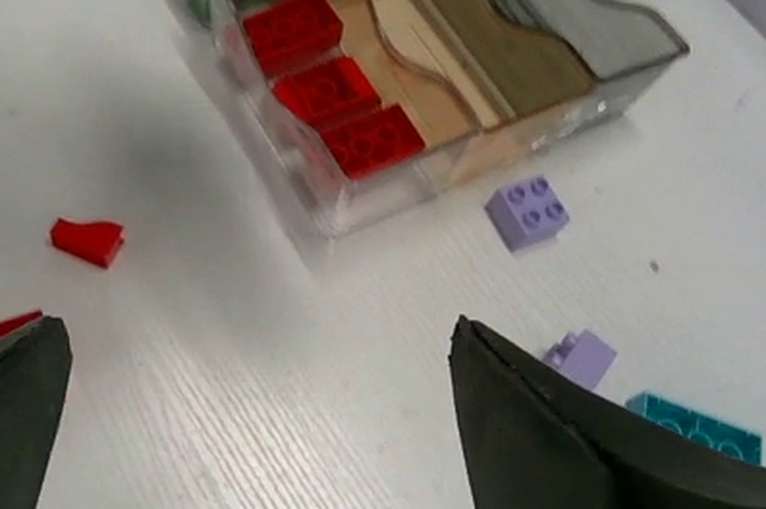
To guide a person at the camera from the lilac brick at column 527, row 213 to the small red lego at column 296, row 29, do I say go left or right?
A: right
B: left
B
If pixels are streamed from the bottom row upward, does the small red lego at column 296, row 29 arrive after the lilac brick at column 527, row 213?
A: no
B: yes
B
If the picture loses rows of pixels from its bottom, does the lilac brick at column 527, row 213 outlast the small red lego at column 296, row 29?
A: yes
B: no
B
If you stood behind the lens, would the small red lego at column 296, row 29 be on your right compared to the lilac brick at column 527, row 213?
A: no
B: yes
A
